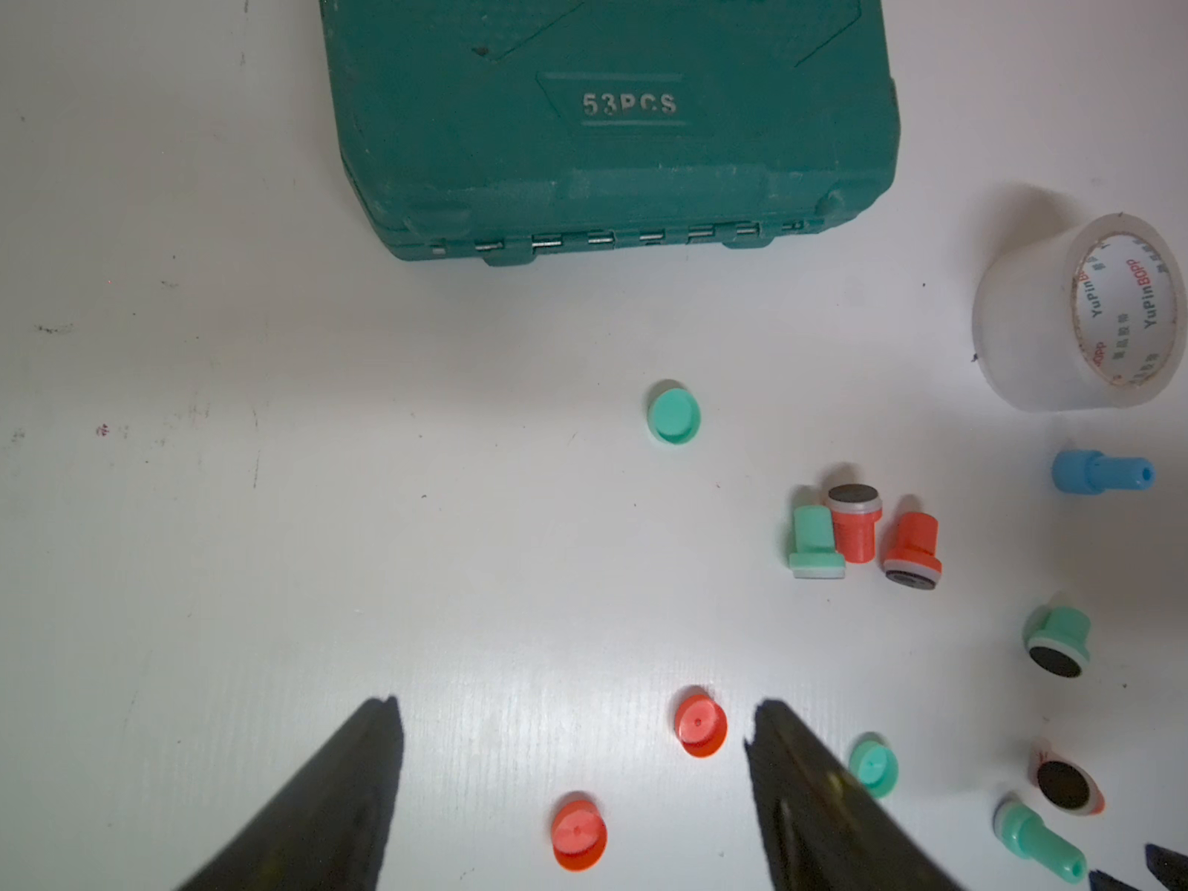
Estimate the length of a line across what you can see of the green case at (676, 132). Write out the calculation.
Physical span ≈ 23.8 cm
Edges: (338, 132), (898, 132)
Span in the image = 898 - 338 = 560 px
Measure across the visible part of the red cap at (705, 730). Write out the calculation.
Physical span ≈ 3.0 cm
Edges: (680, 705), (721, 746)
Span in the image = sqrt((721 - 680)^2 + (746 - 705)^2) = 58 px
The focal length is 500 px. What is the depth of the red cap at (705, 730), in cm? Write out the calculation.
Depth = focal length * physical span / span in the image = 500 * 3.0 / 58 = 25.9 cm
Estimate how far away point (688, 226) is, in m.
0.226
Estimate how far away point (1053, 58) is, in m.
0.324
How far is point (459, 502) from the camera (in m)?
0.232
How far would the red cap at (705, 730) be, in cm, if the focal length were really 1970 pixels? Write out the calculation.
Depth = focal length * physical span / span in the image = 1970 * 3.0 / 58 = 101.9 cm
